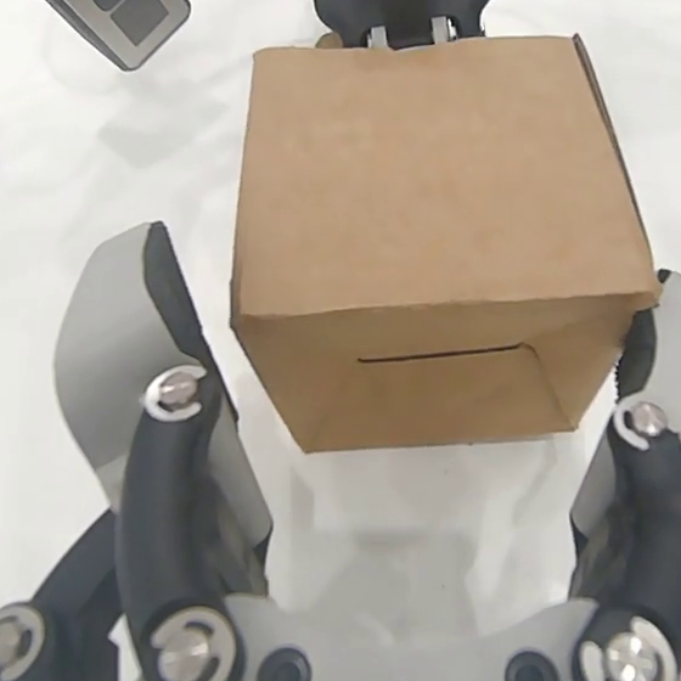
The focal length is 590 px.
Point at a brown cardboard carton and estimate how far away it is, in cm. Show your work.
Position in the image: (443, 257)
Edge pixels: (235, 253), (644, 233)
Size in the image = sqrt((644 - 235)^2 + (253 - 233)^2) = 409 px
Actual size ≈ 7.6 cm
Depth = focal length * actual size / size in the image = 590 * 7.6 / 409 = 11.0 cm
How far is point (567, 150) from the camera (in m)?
0.12
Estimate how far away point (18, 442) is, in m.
0.16
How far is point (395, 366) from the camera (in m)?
0.12
